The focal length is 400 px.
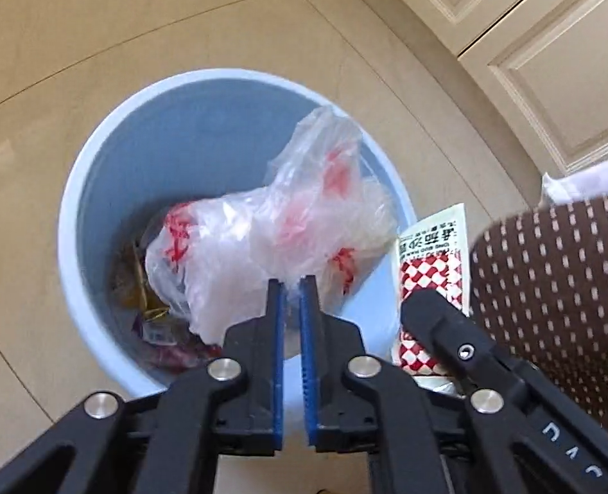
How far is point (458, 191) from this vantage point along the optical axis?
2.398 feet

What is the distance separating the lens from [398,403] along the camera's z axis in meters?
0.071

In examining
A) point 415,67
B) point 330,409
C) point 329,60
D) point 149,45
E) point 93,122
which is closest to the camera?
point 330,409

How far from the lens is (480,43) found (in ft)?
2.179

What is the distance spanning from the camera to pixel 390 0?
73.2cm

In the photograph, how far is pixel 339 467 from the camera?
19.27 inches

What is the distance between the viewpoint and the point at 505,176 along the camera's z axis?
819 mm

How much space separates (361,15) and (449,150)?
0.355 metres

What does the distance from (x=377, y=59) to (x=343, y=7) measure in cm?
14.9

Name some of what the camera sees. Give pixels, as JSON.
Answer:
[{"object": "pale blue bin", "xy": [78, 211]}, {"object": "crumpled clear plastic bag", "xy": [277, 224]}]

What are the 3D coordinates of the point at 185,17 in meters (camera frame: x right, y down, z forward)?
(-0.199, -0.382, 0.566)

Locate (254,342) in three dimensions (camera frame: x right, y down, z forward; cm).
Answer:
(-1.2, 2.3, 9.5)

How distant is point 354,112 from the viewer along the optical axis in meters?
0.666

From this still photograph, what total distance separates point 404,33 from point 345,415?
34.62 inches

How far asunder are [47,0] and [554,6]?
89.0 cm

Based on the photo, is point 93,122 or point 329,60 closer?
point 93,122

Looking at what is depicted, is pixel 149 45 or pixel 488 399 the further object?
pixel 149 45

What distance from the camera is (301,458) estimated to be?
472 mm
